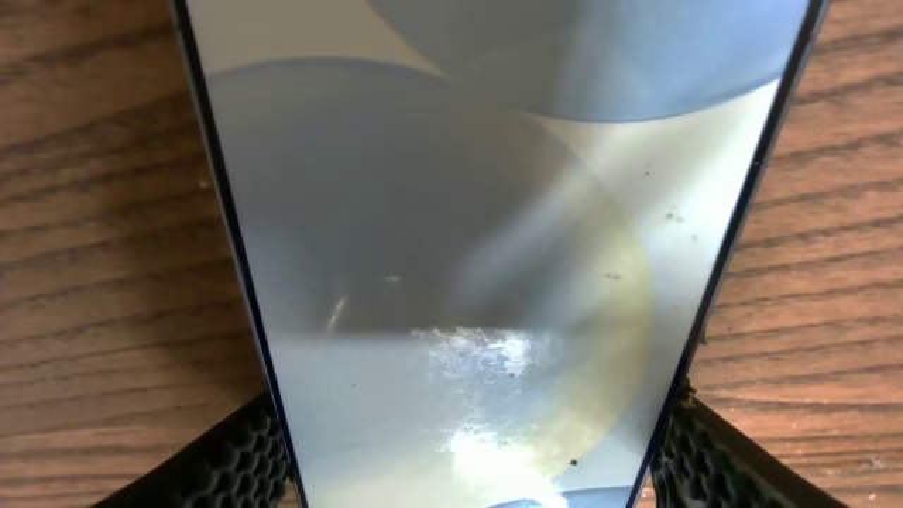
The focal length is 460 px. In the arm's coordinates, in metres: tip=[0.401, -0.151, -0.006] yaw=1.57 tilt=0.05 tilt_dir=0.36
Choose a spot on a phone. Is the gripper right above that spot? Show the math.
Phone: pixel (490, 155)
Going straight down, the gripper lands at: (448, 416)
Error right in the picture: about 0.006 m
Error up in the picture: about 0.057 m
Picture right, in the arm's axes = (cos(yaw), sin(yaw)) = (cos(1.57), sin(1.57)) = (0.001, 1.000)
Picture up, in the arm's axes = (-sin(yaw), cos(yaw)) = (-1.000, 0.001)
Move = error right * picture right + error up * picture up = 0.006 * (0.001, 1.000) + 0.057 * (-1.000, 0.001) = (-0.057, 0.006) m
New position = tip + move = (0.401, -0.151) + (-0.057, 0.006) = (0.344, -0.145) m
Length of the move = sqrt((-0.057)^2 + 0.006^2) = 0.057 m
Lined up (within 0.02 m)? 0.057 >= 0.02, so no
